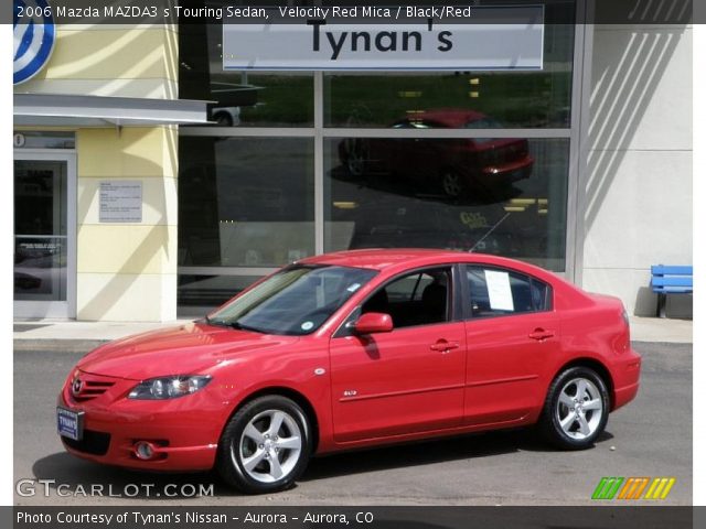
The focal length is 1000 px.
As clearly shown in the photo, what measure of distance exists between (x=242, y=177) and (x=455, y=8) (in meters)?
4.28

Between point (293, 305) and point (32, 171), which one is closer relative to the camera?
point (293, 305)

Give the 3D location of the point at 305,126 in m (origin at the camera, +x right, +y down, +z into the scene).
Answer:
(-0.76, -2.20, 15.85)

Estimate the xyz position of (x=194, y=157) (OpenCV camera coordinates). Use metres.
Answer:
(-2.55, -1.73, 16.08)

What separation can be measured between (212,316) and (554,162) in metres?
9.41

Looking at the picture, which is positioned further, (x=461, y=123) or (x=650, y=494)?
(x=461, y=123)

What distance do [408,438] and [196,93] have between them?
10.0 metres

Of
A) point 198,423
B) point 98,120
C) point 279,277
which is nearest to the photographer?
point 198,423

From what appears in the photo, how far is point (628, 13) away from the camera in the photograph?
1570 cm

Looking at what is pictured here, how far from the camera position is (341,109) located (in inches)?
624

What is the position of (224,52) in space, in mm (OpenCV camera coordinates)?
(-1935, -3197, 15016)

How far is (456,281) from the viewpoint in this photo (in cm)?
757

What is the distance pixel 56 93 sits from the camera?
1461 cm

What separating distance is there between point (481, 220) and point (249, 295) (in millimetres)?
8805

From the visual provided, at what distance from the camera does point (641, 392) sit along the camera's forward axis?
10.7 metres

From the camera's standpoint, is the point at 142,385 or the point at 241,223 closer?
the point at 142,385

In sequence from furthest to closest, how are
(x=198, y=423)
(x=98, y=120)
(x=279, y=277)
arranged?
(x=98, y=120) > (x=279, y=277) > (x=198, y=423)

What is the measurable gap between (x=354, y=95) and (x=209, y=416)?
1023 cm

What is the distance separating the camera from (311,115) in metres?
15.8

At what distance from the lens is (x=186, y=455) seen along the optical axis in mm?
6254

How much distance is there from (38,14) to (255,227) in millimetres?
4562

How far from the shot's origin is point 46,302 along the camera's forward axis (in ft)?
48.8

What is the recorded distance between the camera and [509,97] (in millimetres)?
15820
